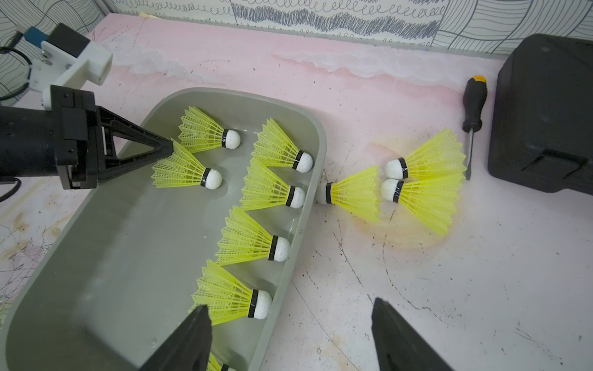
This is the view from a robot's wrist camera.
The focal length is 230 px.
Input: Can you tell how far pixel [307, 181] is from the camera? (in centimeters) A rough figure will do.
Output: 30 cm
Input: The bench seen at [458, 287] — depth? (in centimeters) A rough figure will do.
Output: 24 cm
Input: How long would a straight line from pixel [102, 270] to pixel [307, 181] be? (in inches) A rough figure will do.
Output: 11 in
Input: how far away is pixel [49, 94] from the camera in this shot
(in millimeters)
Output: 190 mm
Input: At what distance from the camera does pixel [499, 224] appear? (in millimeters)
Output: 267 mm
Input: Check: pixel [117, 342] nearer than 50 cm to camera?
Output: Yes
